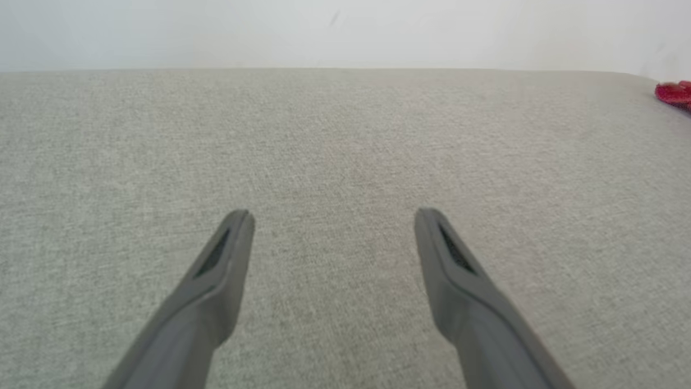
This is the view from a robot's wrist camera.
Prompt: Which is the closer of the two, the surface at (7, 388) or the surface at (545, 93)?
Response: The surface at (7, 388) sits closer.

Prompt: Find which of the surface at (124, 75) and the surface at (538, 77) lies farther from the camera.
Response: The surface at (538, 77) lies farther out.

Prompt: Work out how far the surface at (52, 184) is from the camera's viewpoint.
Response: Looks like 0.163 m.

Prompt: I need to know which of the surface at (403, 278) and the surface at (57, 109) is farther from the camera.
Response: The surface at (57, 109) is deeper.

Prompt: how far is the surface at (538, 77) from the surface at (124, 75) in real life
Response: Around 0.399 m.

Prompt: Could you tell me how far apart the surface at (545, 93) and the surface at (52, 184) really are?
Response: Best guess: 0.385 m.

